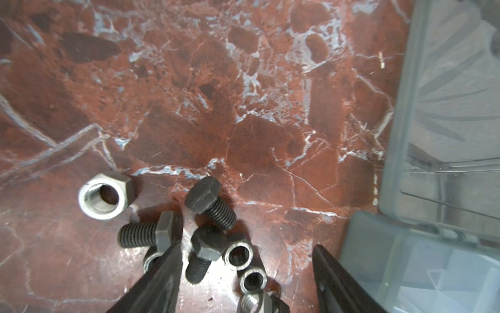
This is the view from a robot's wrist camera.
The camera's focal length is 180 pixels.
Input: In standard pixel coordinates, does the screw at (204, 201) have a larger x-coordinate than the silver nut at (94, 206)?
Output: yes
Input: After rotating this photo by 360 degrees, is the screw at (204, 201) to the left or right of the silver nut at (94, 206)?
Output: right
